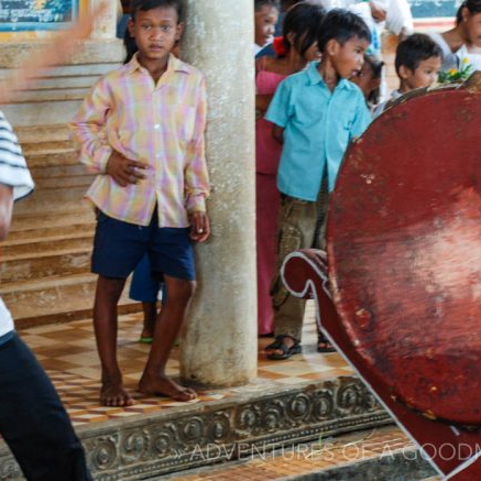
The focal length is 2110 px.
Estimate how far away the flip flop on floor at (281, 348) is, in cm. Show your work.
Endpoints: (265, 354), (300, 343)
Physical span ≈ 17.6 cm
Apparent span = √((300 − 265)² + (354 − 343)²) = 37 px
Depth = focal length × physical span / apparent span = 2110 × 17.6 / 37 = 1003.7 cm
